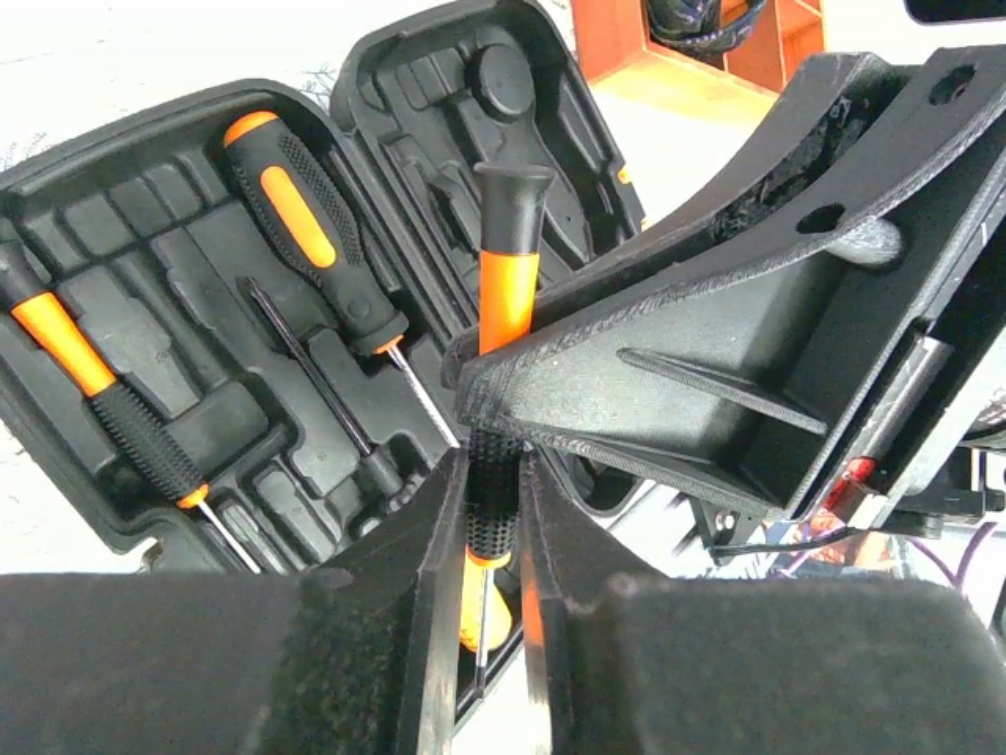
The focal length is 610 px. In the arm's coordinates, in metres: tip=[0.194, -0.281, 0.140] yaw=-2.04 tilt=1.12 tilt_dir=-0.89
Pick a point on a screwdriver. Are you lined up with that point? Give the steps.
Screwdriver: at (506, 283)
Where the gripper would land if lowered vertically: (313, 454)
Offset right in the image ≈ -0.018 m (measured parallel to the ground, though from here the point appears right of the landing spot)
Offset up in the image ≈ 0.036 m
Image right, in the arm's axes = (cos(yaw), sin(yaw)) = (cos(-2.04), sin(-2.04)) = (-0.452, -0.892)
Image up, in the arm's axes = (-sin(yaw), cos(yaw)) = (0.892, -0.452)
Move = offset right × image right + offset up × image up = -0.018 × (-0.452, -0.892) + 0.036 × (0.892, -0.452) = (0.040, 0.000) m
Target = tip + move = (0.194, -0.281) + (0.040, 0.000) = (0.234, -0.281) m
Distance to move = √(0.040² + 0.000²) = 0.040 m
Lined up (within 0.02 m)? 0.040 ≥ 0.02, so no
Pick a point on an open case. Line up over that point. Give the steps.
Open case: at (142, 236)
Where the gripper would land if lowered vertically: (313, 454)
Offset right in the image ≈ -0.058 m
Offset up in the image ≈ 0.075 m
Image right, in the arm's axes = (cos(yaw), sin(yaw)) = (cos(-2.04), sin(-2.04)) = (-0.452, -0.892)
Image up, in the arm's axes = (-sin(yaw), cos(yaw)) = (0.892, -0.452)
Move = offset right × image right + offset up × image up = -0.058 × (-0.452, -0.892) + 0.075 × (0.892, -0.452) = (0.093, 0.018) m
Target = tip + move = (0.194, -0.281) + (0.093, 0.018) = (0.287, -0.263) m
Distance to move = √(0.093² + 0.018²) = 0.095 m
Lined up before moving (within 0.02 m)? 0.095 ≥ 0.02, so no
